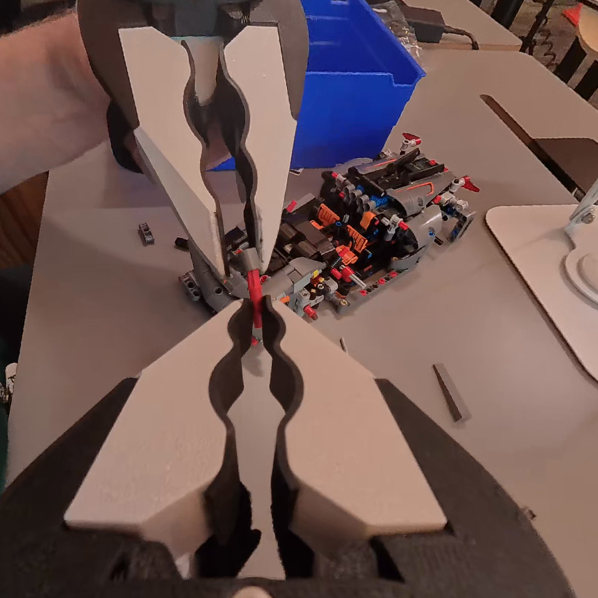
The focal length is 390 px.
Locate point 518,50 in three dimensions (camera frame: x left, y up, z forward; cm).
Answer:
(-37.4, 42.8, 80.1)

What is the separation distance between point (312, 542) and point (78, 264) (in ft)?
1.068

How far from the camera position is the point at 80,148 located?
274 millimetres

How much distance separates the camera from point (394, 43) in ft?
1.486

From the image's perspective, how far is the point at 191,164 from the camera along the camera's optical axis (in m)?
0.156

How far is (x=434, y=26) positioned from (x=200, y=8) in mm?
678

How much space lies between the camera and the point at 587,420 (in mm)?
316

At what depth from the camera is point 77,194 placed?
375 millimetres

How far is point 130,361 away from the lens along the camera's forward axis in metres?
0.274

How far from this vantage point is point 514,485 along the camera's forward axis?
27.1 centimetres

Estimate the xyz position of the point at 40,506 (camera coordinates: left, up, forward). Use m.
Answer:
(0.043, -0.035, 0.057)

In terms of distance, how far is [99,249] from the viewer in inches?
13.24

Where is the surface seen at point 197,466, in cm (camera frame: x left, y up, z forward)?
(1.9, -3.1, 6.8)

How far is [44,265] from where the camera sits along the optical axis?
0.315 m
